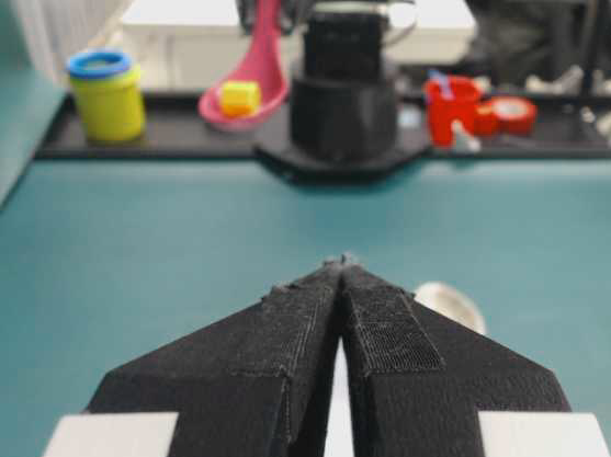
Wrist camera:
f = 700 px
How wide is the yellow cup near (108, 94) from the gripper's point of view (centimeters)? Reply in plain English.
Edge to edge, the yellow cup near (108, 94) spans 6.7 cm.
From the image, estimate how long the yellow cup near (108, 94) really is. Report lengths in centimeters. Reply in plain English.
The estimated length of the yellow cup near (108, 94) is 10.1 cm.
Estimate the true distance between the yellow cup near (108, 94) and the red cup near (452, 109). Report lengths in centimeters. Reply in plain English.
The distance separating the yellow cup near (108, 94) and the red cup near (452, 109) is roughly 36.2 cm.
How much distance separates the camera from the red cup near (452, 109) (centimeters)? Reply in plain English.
From the viewpoint of this photo, the red cup near (452, 109) is 76.1 cm away.
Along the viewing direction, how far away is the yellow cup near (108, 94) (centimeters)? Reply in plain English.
The photo places the yellow cup near (108, 94) at a depth of 70.8 cm.
